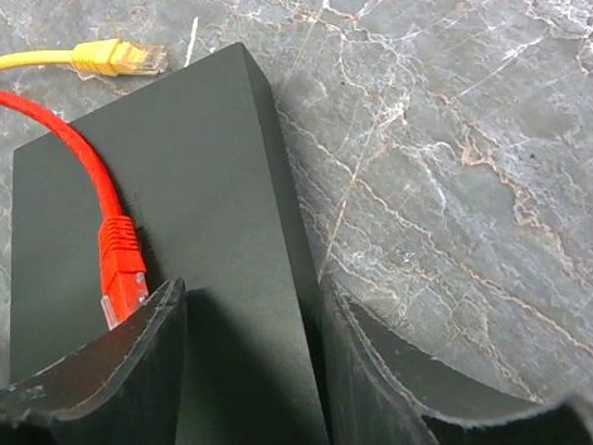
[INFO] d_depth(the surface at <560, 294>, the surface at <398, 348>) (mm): 47
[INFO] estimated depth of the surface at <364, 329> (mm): 105
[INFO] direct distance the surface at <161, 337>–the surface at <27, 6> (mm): 252
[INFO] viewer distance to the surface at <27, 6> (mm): 280
